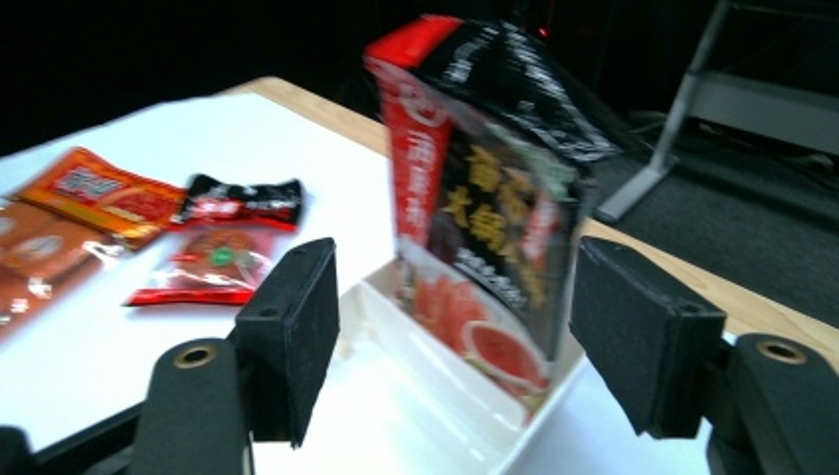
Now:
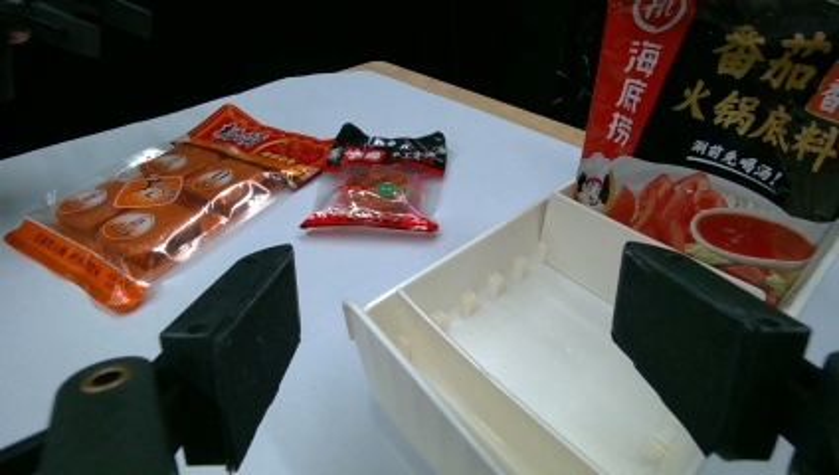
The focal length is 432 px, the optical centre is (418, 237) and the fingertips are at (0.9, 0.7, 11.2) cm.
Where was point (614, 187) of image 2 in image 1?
[417, 274]
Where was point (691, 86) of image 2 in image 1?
[451, 190]
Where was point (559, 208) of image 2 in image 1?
[368, 296]
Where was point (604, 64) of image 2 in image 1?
[393, 146]
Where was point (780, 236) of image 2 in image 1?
[525, 358]
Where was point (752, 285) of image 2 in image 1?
[517, 400]
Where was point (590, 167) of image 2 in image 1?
[401, 247]
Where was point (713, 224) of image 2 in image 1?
[482, 336]
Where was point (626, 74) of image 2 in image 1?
[409, 161]
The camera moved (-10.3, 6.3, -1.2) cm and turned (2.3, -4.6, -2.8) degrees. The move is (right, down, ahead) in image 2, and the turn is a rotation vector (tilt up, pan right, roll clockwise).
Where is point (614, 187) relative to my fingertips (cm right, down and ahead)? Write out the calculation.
Same point in image 1: (417, 274)
Lens distortion: small
Without the rotation = (417, 274) rotated by (-2.3, 4.6, 2.8) degrees = (450, 292)
Shift in x = 450 - 614 = -164 px
Pixels from centre = 450 - 418 = 32 px
Depth = (focal length × move right - pixels from centre × move ahead) / shift = (432 × (-10.3) - 32 × (-1.2)) / (-164) = (-4449.6 - (-38.4)) / (-164) = -4411.2 / (-164) = 26.9 cm
Right of the camera = (x - centre x) × depth / focal length = (614 - 418) × 26.9 / 432 = 12.2 cm
Down from the camera = (y - centre y) × depth / focal length = (187 - 237) × 26.9 / 432 = -3.1 cm
Offset = (right, down, depth) - fingertips = (12.2, -3.1, 26.9) - (0.9, 0.7, 11.2) = (11.3, -3.8, 15.7) cm
If I closed now, would that point be between the fingertips? no
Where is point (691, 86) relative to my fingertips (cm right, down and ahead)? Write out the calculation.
Same point in image 1: (451, 190)
Lens distortion: small
Without the rotation = (451, 190) rotated by (-2.3, 4.6, 2.8) degrees = (488, 210)
Shift in x = 488 - 691 = -203 px
Pixels from centre = 488 - 418 = 70 px
Depth = (focal length × move right - pixels from centre × move ahead) / shift = (432 × (-10.3) - 70 × (-1.2)) / (-203) = (-4449.6 - (-84)) / (-203) = -4365.6 / (-203) = 21.5 cm
Right of the camera = (x - centre x) × depth / focal length = (691 - 418) × 21.5 / 432 = 13.6 cm
Down from the camera = (y - centre y) × depth / focal length = (86 - 237) × 21.5 / 432 = -7.5 cm
Offset = (right, down, depth) - fingertips = (13.6, -7.5, 21.5) - (0.9, 0.7, 11.2) = (12.7, -8.2, 10.3) cm
If I closed now, would that point be between the fingertips? no
